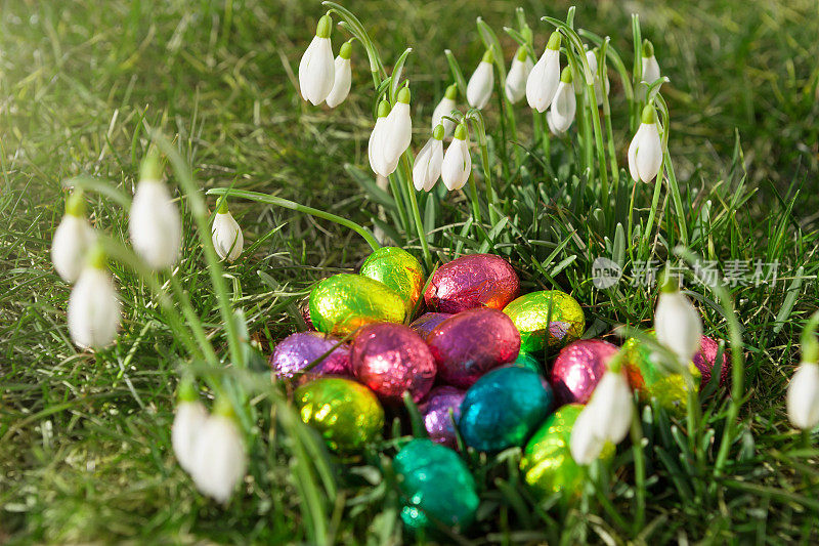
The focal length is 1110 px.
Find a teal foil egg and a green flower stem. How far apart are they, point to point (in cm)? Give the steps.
Teal foil egg: at (504, 409), depth: about 36.2 cm
Green flower stem: at (296, 208), depth: about 41.3 cm
Gap in the image plane: about 10.0 cm
Depth gap = 41.3 - 36.2 = 5.1 cm
Straight-line distance = sqrt(gap in the image plane^2 + depth gap^2) = sqrt(10.0^2 + 5.1^2) = 11.2 cm
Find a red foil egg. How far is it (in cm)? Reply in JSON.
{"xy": [472, 284], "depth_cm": 41.7}
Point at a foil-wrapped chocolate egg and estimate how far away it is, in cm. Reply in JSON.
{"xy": [556, 456], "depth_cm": 35.5}
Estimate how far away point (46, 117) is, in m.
0.548
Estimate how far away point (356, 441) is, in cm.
36.7
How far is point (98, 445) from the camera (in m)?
0.383
